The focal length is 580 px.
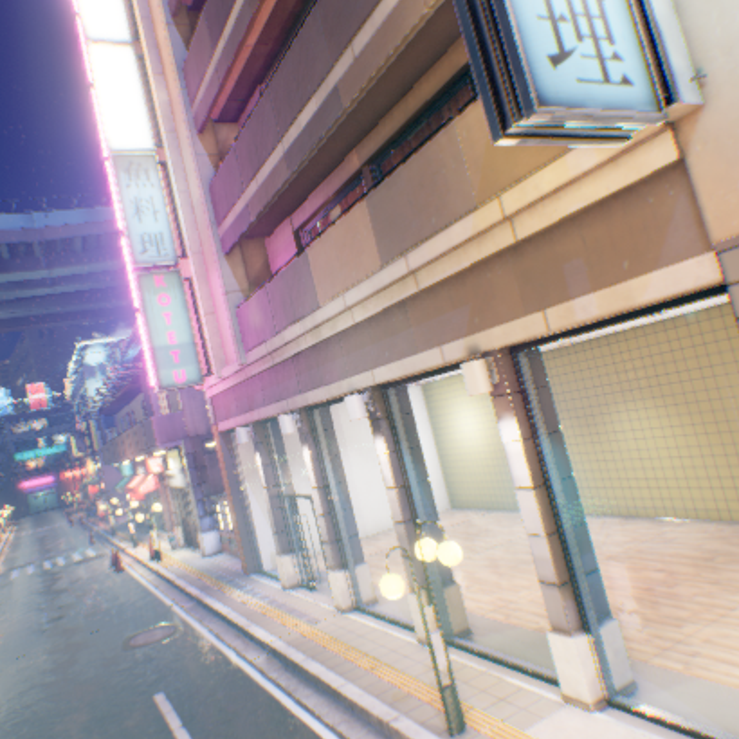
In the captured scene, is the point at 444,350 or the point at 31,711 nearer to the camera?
the point at 444,350

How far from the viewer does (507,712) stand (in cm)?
713

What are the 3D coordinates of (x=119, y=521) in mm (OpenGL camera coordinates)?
(-18442, -11215, -40151)

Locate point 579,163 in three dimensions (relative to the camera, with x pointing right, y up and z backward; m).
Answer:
(1.90, 1.91, -5.69)

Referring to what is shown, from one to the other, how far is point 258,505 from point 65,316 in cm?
6672

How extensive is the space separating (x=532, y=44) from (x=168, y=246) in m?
14.0

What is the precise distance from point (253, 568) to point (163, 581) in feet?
14.2

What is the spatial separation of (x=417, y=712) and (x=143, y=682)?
5.96m

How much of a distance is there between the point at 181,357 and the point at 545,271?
1163 centimetres

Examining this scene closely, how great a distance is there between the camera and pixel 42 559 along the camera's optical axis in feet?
99.1

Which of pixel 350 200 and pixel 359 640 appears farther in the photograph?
pixel 350 200

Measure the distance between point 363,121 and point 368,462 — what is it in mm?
11826

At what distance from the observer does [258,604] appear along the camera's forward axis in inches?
523

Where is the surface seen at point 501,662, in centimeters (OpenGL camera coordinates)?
(178, -409, -834)

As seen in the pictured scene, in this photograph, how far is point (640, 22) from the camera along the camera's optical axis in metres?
4.82

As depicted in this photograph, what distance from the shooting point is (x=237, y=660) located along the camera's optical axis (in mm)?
10709

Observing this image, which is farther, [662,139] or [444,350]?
[444,350]

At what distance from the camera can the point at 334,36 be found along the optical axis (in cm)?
850

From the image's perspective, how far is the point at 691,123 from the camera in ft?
16.5

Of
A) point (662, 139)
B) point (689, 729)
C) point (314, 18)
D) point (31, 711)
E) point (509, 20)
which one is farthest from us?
point (31, 711)

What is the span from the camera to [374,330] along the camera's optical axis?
9237 millimetres

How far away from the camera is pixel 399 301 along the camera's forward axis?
27.8 feet

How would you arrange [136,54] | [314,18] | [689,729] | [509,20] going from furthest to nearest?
[136,54]
[314,18]
[689,729]
[509,20]
